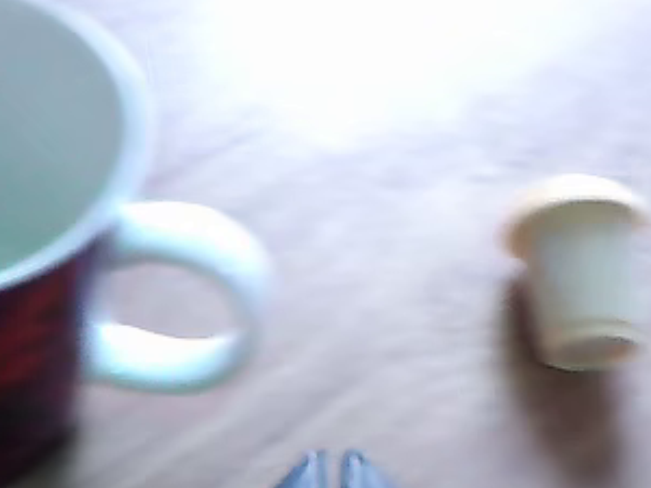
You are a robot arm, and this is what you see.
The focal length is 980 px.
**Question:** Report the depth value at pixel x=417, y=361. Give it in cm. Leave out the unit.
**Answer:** 25.1

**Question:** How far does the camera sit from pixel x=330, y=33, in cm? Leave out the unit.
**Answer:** 33.1

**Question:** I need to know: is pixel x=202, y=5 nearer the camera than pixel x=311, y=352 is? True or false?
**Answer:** false

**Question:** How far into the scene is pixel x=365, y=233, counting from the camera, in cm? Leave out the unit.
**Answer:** 27.6

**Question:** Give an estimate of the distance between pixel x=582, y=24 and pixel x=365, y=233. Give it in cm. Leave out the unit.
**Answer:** 14.1

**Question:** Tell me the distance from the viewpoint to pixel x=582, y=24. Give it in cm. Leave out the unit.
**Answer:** 36.3

